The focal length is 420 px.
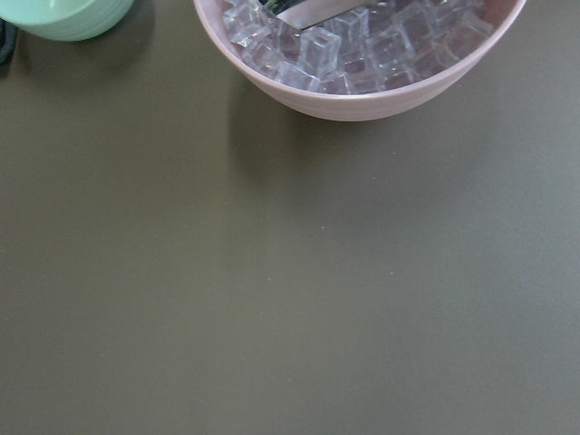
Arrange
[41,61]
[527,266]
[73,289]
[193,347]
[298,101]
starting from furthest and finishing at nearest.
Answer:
[41,61] → [73,289] → [193,347] → [527,266] → [298,101]

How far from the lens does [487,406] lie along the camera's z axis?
26.4cm

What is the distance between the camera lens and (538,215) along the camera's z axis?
28.3 cm

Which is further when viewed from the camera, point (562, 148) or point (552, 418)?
point (562, 148)

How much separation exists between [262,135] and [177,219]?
0.093 meters

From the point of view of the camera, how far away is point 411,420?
26.9cm

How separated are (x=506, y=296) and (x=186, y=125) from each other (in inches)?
10.52

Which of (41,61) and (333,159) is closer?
(333,159)

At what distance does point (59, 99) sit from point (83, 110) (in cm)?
2.8

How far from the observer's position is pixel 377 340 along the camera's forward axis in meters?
0.282

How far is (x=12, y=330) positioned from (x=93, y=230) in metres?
0.099

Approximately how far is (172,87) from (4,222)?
0.180 metres

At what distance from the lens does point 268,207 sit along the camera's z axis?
31.4 cm

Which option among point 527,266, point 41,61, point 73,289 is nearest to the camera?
point 527,266

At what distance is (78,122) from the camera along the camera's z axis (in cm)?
35.6

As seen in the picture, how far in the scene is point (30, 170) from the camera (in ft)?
1.161

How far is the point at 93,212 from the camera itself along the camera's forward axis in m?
0.336

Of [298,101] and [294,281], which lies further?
[294,281]

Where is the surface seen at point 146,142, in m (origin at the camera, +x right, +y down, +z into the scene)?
(-0.118, -0.060, 0.342)

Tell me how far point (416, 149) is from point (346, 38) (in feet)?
0.306

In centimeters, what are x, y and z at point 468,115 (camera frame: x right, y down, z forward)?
(12.9, -7.3, 30.5)

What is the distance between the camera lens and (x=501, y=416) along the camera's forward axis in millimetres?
261

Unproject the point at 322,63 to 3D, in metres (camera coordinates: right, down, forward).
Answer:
(0.020, -0.097, 0.267)
